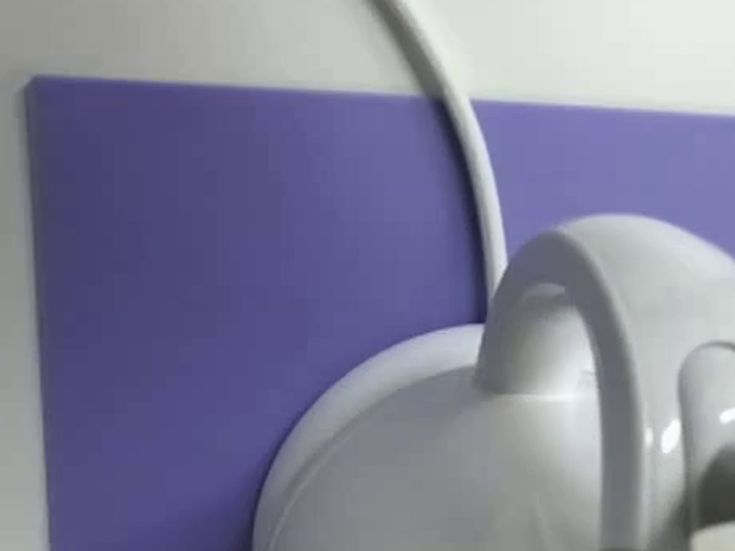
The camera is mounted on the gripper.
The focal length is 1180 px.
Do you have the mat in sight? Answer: Yes.
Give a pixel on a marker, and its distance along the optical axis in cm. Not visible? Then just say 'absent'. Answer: absent
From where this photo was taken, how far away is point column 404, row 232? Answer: Around 33.3 centimeters.
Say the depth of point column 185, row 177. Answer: Around 32.8 centimeters.
